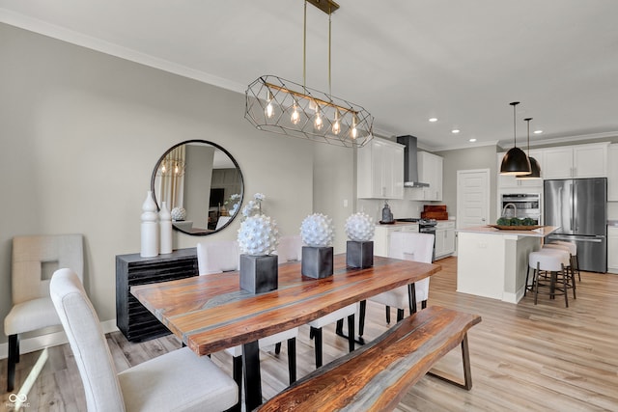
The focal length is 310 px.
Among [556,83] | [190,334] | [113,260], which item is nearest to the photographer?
[190,334]

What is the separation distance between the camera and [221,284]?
5.56 feet

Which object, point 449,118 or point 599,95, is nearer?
point 599,95

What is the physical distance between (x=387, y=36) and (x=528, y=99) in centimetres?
276

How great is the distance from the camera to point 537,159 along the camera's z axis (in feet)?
20.9

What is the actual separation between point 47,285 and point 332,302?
250 centimetres

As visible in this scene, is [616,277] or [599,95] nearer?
[599,95]

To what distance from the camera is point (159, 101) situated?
318cm

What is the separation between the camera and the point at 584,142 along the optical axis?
6.27 m

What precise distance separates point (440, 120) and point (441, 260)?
3.18m

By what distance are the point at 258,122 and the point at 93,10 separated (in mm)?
2010

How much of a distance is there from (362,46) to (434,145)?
5112 mm

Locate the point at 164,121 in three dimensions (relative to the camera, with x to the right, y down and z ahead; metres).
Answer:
(-1.49, -0.88, 3.21)

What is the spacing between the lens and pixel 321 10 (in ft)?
7.61

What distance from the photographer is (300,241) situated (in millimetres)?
2723

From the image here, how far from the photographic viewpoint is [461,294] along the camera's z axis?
13.6 feet

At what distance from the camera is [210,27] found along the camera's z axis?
2.59 metres

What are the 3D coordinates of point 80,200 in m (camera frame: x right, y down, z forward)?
(-2.02, -0.05, 2.74)

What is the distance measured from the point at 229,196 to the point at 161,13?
191 cm

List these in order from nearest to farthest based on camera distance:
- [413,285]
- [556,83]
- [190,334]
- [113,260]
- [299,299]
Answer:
[190,334] < [299,299] < [413,285] < [113,260] < [556,83]

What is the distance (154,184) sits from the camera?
10.3 ft

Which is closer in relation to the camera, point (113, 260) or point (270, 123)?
point (113, 260)

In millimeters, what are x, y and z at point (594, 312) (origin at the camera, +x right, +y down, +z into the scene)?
(3237, 1205, 3514)
